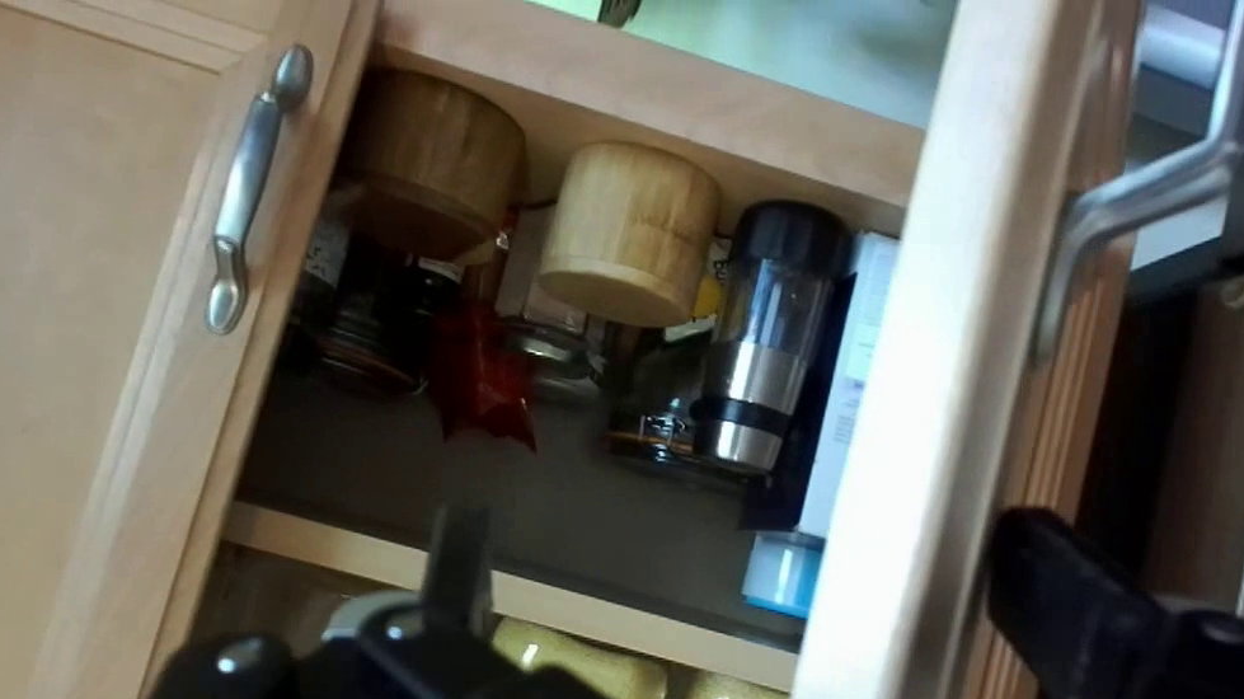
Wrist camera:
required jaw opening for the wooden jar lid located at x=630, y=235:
8 cm.
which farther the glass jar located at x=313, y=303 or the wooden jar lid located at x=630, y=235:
The glass jar.
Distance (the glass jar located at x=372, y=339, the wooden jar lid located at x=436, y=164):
18 cm.
